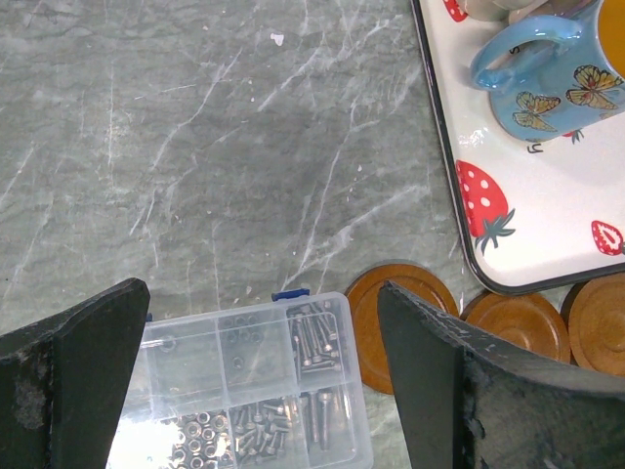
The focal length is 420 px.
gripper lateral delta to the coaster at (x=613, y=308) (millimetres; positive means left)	-320
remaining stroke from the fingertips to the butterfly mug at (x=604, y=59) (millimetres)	193
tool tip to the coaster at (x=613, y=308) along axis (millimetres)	117
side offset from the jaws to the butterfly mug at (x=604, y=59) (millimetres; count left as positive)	-226
